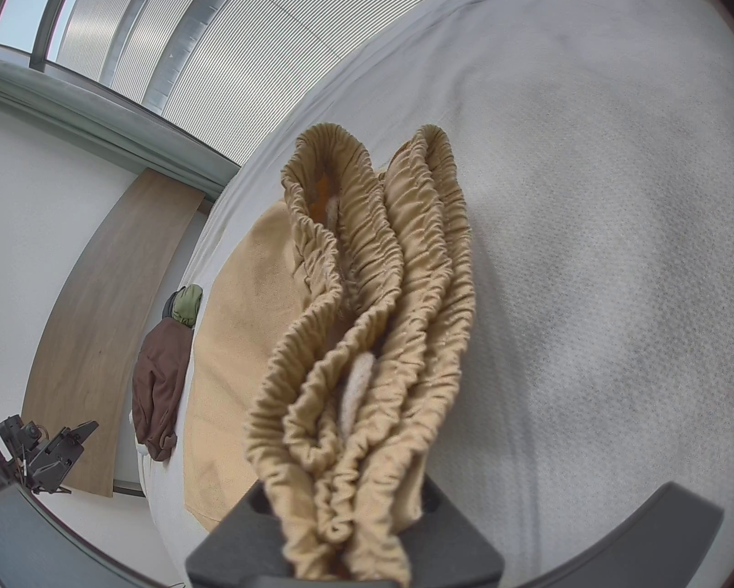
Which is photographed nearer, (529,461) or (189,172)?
(529,461)

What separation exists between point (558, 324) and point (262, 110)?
1.347 metres

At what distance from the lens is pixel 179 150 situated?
86.6cm

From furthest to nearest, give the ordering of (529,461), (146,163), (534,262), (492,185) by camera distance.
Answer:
(146,163)
(492,185)
(534,262)
(529,461)

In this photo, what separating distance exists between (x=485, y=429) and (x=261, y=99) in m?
1.353

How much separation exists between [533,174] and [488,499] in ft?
0.405

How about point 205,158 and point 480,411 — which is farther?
point 205,158

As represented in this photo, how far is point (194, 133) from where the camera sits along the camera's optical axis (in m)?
0.911

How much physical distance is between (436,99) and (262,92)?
3.842 ft

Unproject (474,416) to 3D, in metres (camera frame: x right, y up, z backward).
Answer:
(0.037, -0.041, -0.071)

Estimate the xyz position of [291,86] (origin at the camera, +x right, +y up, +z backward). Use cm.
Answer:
(-31.9, 95.3, -83.9)

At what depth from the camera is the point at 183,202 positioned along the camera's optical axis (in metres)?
1.007

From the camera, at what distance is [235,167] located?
3.519 ft

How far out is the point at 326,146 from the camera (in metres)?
0.095

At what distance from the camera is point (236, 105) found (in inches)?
33.62

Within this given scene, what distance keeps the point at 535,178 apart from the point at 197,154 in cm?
142.7

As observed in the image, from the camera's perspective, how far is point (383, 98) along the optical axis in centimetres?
21.5

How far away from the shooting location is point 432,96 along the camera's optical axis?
0.156 metres

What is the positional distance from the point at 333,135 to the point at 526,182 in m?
0.087

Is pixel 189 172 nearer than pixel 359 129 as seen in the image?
No

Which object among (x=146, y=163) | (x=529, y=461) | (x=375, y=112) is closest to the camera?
(x=529, y=461)

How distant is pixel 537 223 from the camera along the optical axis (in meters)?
0.079

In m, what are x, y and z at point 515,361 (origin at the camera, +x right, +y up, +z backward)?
(0.049, -0.022, -0.070)
